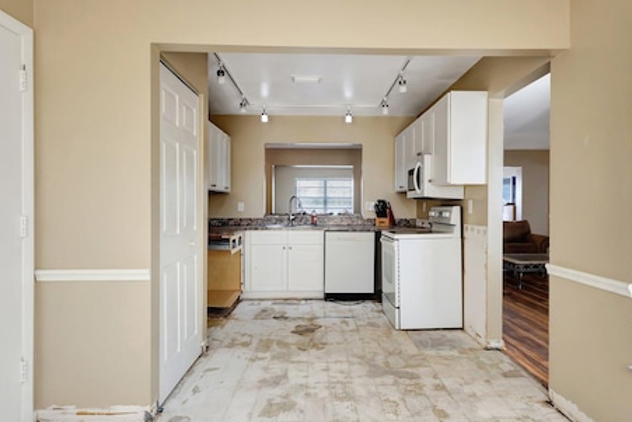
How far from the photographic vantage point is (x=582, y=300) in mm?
2125

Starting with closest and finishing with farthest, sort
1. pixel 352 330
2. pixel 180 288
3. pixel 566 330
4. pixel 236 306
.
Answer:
1. pixel 566 330
2. pixel 180 288
3. pixel 352 330
4. pixel 236 306

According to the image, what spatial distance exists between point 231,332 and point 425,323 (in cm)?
177

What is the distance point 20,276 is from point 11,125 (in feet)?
2.43

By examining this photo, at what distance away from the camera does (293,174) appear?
8360 mm

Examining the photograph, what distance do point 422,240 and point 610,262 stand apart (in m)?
1.96

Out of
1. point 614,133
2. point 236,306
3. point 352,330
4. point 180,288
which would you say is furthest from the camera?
point 236,306

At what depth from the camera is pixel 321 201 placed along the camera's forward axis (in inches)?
333

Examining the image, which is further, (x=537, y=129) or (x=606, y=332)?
(x=537, y=129)

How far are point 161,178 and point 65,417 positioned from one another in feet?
4.45

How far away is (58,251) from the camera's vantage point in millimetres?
2259

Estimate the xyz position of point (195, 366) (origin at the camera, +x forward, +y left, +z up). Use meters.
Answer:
(3.05, 0.86, -1.12)

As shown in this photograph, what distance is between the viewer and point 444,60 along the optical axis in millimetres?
3417

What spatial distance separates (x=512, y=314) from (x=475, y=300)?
1.17 meters

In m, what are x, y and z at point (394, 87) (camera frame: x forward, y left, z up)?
(4.24, -0.81, 1.26)

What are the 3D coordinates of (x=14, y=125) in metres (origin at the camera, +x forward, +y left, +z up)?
(2.09, 1.46, 0.41)

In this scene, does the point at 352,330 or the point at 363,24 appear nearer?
the point at 363,24

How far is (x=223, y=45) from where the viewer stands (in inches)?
90.0

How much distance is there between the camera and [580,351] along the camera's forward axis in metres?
2.13

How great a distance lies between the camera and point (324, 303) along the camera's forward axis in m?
4.94

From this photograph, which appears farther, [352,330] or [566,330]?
[352,330]

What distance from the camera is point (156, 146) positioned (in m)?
2.35

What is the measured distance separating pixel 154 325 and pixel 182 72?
1.64 m
